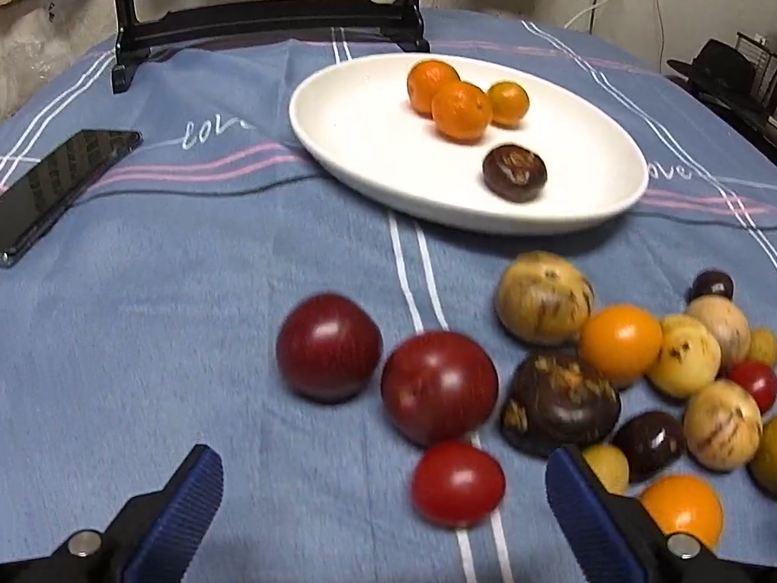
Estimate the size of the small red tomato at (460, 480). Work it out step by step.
Physical size ≈ 2.9 cm
Opposite edges: (431, 524), (481, 449)
Apparent size = √((481 − 431)² + (524 − 449)²) = 90 px
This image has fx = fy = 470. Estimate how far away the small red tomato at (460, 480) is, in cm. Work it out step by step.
Depth = focal length × physical size / apparent size = 470 × 2.9 / 90 = 15.1 cm
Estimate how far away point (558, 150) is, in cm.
33.3
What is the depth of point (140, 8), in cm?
86.9
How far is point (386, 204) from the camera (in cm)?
24.3
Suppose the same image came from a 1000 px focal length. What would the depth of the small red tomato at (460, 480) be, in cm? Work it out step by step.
Depth = focal length × physical size / apparent size = 1000 × 2.9 / 90 = 32.2 cm
